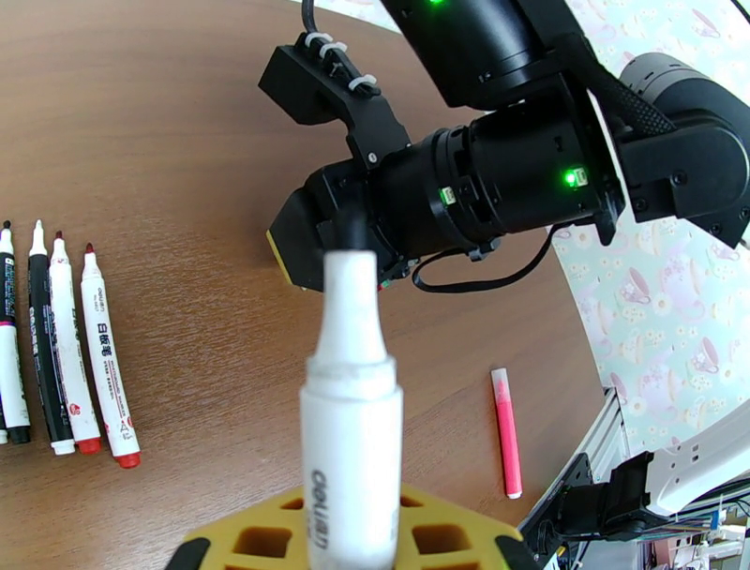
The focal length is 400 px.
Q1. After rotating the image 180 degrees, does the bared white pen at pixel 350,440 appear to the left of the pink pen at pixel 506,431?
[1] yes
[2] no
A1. [2] no

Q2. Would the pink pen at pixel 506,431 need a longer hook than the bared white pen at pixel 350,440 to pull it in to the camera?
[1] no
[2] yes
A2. [2] yes

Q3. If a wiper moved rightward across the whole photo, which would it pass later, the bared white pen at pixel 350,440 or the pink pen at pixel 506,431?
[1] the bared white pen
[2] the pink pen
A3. [2] the pink pen

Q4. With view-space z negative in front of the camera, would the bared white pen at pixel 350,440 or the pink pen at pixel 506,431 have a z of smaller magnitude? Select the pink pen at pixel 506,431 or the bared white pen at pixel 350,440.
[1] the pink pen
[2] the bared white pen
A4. [2] the bared white pen

